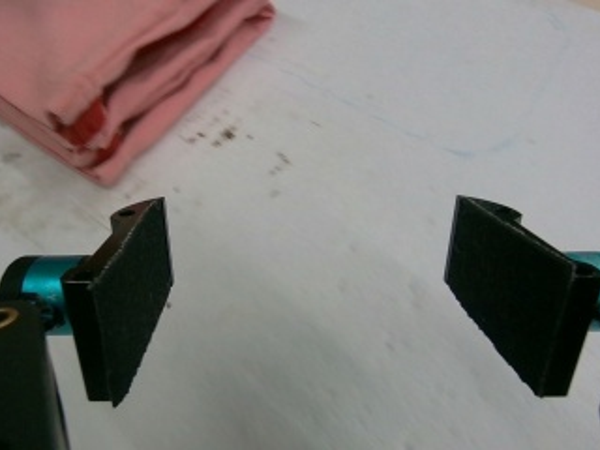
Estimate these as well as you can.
What's the straight distance from pixel (x=72, y=92) over to pixel (x=147, y=375) in inches? Round it. 4
Find the real distance, not the image one, between pixel (x=359, y=254) and pixel (x=550, y=375). Give it in inches. Round it. 4
Say the depth of pixel (x=359, y=254). Give it in inches. Round it. 7
